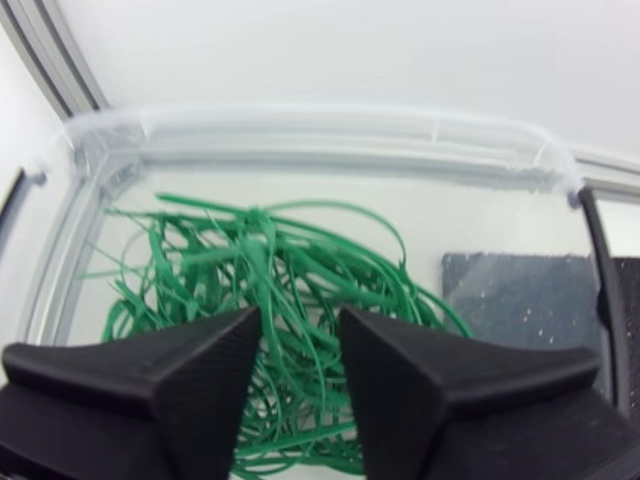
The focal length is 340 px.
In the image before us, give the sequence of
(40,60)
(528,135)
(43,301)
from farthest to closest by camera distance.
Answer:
(528,135)
(43,301)
(40,60)

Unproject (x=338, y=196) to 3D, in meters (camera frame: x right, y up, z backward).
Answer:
(0.019, 0.043, -0.345)

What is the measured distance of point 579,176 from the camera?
12.24 inches

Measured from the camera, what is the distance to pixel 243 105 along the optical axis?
32.6cm

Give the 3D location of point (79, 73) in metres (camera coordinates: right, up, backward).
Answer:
(-0.243, 0.167, -0.258)

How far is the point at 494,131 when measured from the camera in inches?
12.76

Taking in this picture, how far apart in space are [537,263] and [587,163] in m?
0.16

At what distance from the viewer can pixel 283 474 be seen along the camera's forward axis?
224 millimetres

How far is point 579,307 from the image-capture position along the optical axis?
263mm

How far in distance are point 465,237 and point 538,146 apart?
0.15 m

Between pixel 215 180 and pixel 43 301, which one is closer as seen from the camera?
pixel 43 301

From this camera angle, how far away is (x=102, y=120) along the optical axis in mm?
309

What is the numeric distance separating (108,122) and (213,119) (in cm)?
12.4

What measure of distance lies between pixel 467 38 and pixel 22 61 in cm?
41.8

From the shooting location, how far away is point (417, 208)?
0.34 m

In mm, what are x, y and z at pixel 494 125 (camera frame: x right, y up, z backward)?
(187, 118, -318)

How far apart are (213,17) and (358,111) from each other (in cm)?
16.6

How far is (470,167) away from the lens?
323 mm

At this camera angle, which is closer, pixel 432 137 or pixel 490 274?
pixel 490 274

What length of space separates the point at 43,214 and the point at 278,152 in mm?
266

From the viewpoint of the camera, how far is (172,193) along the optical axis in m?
0.35

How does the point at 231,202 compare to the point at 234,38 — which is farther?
the point at 231,202

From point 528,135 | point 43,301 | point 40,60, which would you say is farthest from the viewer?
point 528,135
